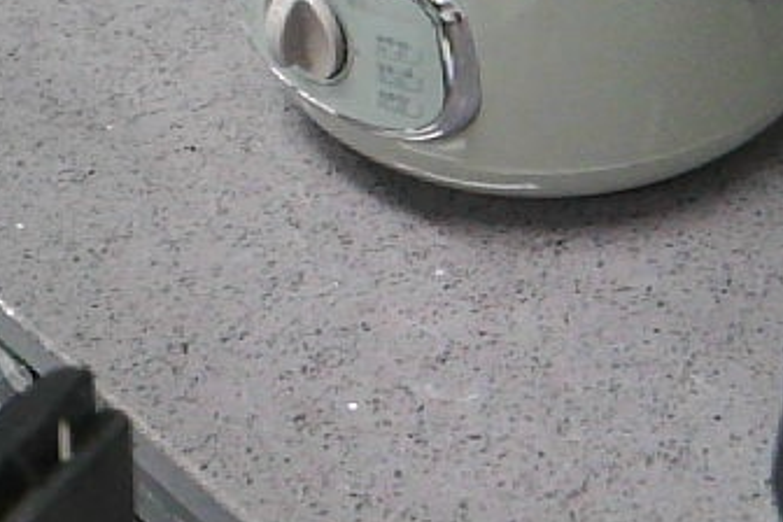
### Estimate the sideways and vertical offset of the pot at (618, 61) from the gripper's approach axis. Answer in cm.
right: 5.9 centimetres / down: 4.1 centimetres

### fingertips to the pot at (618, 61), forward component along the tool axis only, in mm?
around 262 millimetres

